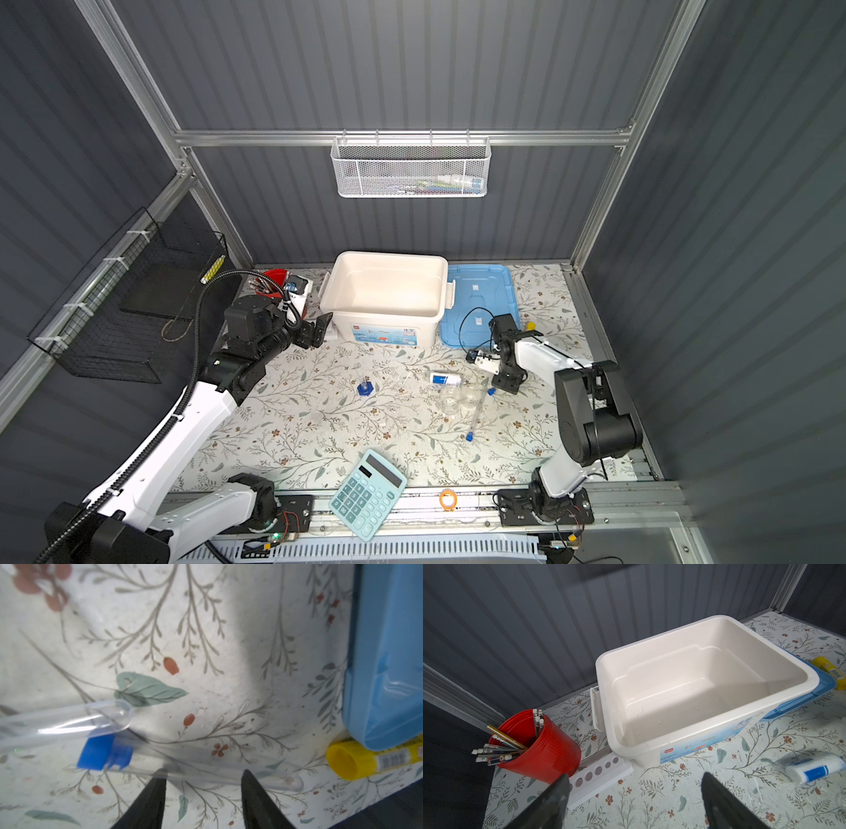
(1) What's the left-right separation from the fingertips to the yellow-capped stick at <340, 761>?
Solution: 11.2 centimeters right.
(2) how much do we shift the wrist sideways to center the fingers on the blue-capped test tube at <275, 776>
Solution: 6.4 centimeters right.
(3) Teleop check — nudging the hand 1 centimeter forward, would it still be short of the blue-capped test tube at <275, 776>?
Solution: Yes.
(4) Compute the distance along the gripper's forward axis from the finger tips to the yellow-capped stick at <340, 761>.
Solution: 2.1 centimeters.
